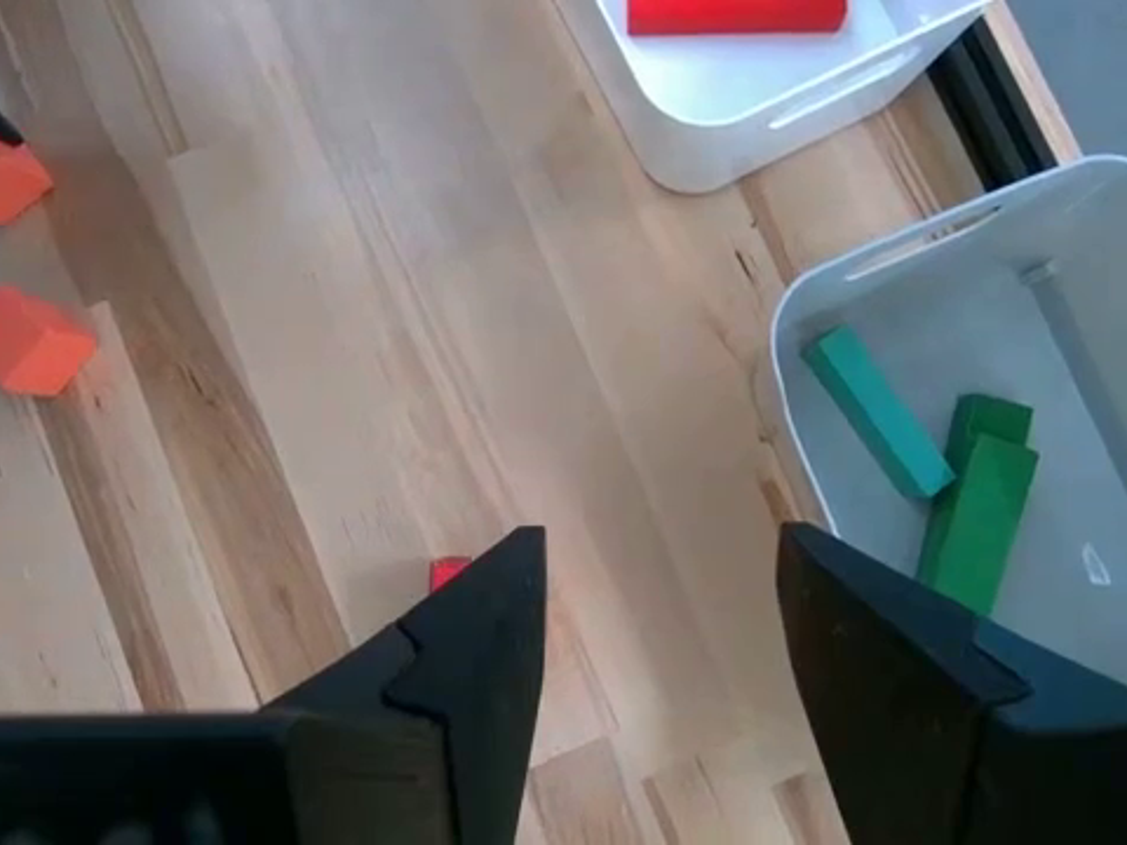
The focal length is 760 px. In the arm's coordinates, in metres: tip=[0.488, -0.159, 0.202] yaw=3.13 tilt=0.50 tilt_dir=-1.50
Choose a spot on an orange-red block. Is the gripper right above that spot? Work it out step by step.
Orange-red block: pixel (17, 339)
Spot straight below the gripper: (646, 536)
Offset right in the picture ≈ -0.245 m
Offset up in the picture ≈ 0.074 m
Picture right, in the arm's axes = (cos(yaw), sin(yaw)) = (cos(3.13), sin(3.13)) = (-1.000, 0.012)
Picture up, in the arm's axes = (-sin(yaw), cos(yaw)) = (-0.012, -1.000)
Move = offset right · picture right + offset up · picture up = -0.245 · (-1.000, 0.012) + 0.074 · (-0.012, -1.000) = (0.244, -0.077) m
Target = tip + move = (0.488, -0.159) + (0.244, -0.077) = (0.732, -0.236) m
Distance to move = √(0.244² + (-0.077)²) = 0.256 m
Lined up (within 0.02 m)? 0.256 ≥ 0.02, so no
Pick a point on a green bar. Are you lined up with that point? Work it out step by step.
Green bar: pixel (895, 437)
Spot straight below the gripper: (646, 536)
Offset right in the picture ≈ 0.095 m
Offset up in the picture ≈ 0.038 m
Picture right, in the arm's axes = (cos(yaw), sin(yaw)) = (cos(3.13), sin(3.13)) = (-1.000, 0.012)
Picture up, in the arm's axes = (-sin(yaw), cos(yaw)) = (-0.012, -1.000)
Move = offset right · picture right + offset up · picture up = 0.095 · (-1.000, 0.012) + 0.038 · (-0.012, -1.000) = (-0.095, -0.037) m
Target = tip + move = (0.488, -0.159) + (-0.095, -0.037) = (0.393, -0.196) m
Distance to move = √((-0.095)² + (-0.037)²) = 0.102 m
Lined up (within 0.02 m)? 0.102 ≥ 0.02, so no
